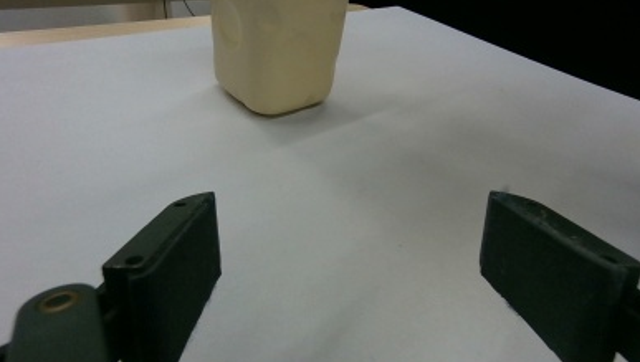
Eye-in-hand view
Q: How far is the cup near (275, 47) from me, looking through this camera?
A: 246mm
Q: Does point (414, 172) lie beyond 150mm of the camera?
A: Yes
Q: How far off is the cup near (275, 47) from point (159, 50)?
A: 178mm
Q: how far apart point (546, 271) and point (136, 240)
A: 86mm
Q: Tell me the distance from the viewpoint to point (518, 261).
A: 84mm
